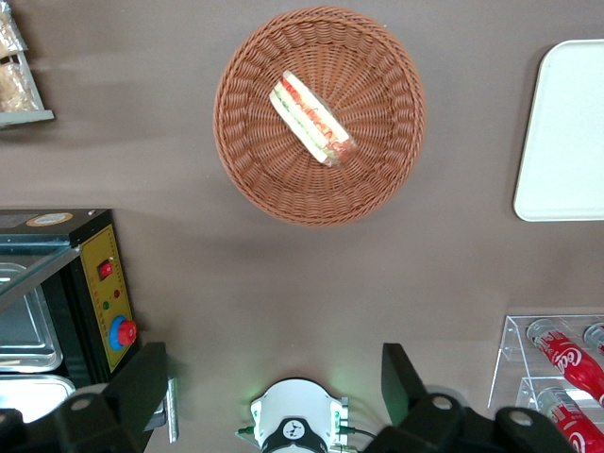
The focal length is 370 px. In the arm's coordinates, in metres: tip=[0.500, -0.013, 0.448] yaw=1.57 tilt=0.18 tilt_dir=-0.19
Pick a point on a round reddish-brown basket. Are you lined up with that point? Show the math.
Round reddish-brown basket: at (255, 159)
Spot straight below the gripper: (304, 172)
Error right in the image: about -0.076 m
Error up in the image: about 0.020 m
Image right, in the arm's axes = (cos(yaw), sin(yaw)) = (cos(1.57), sin(1.57)) = (0.001, 1.000)
Image up, in the arm's axes = (-sin(yaw), cos(yaw)) = (-1.000, 0.001)
Move = error right * image right + error up * image up = -0.076 * (0.001, 1.000) + 0.020 * (-1.000, 0.001) = (-0.020, -0.076) m
Target = tip + move = (0.500, -0.013) + (-0.020, -0.076) = (0.480, -0.089) m
Distance to move = sqrt((-0.020)^2 + (-0.076)^2) = 0.079 m
Lined up (within 0.02 m)? 0.079 >= 0.02, so no
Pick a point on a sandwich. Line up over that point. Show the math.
Sandwich: at (311, 117)
Spot straight below the gripper: (304, 172)
Error right in the image: about 0.013 m
Error up in the image: about 0.085 m
Image right, in the arm's axes = (cos(yaw), sin(yaw)) = (cos(1.57), sin(1.57)) = (0.001, 1.000)
Image up, in the arm's axes = (-sin(yaw), cos(yaw)) = (-1.000, 0.001)
Move = error right * image right + error up * image up = 0.013 * (0.001, 1.000) + 0.085 * (-1.000, 0.001) = (-0.085, 0.013) m
Target = tip + move = (0.500, -0.013) + (-0.085, 0.013) = (0.415, 0.000) m
Distance to move = sqrt((-0.085)^2 + 0.013^2) = 0.086 m
Lined up already (within 0.02 m)? 0.086 >= 0.02, so no
